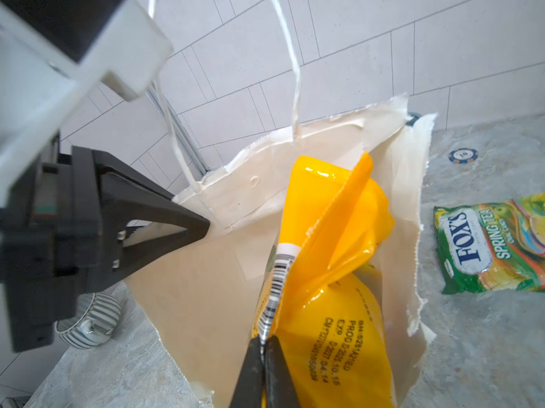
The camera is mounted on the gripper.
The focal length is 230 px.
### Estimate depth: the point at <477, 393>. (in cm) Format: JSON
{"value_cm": 21}

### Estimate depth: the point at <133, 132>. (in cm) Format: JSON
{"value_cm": 68}

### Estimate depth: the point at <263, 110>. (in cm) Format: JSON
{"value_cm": 66}

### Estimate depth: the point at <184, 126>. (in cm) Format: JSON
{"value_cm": 80}

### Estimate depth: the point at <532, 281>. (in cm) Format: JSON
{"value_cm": 24}

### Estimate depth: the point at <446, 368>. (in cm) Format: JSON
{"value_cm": 23}

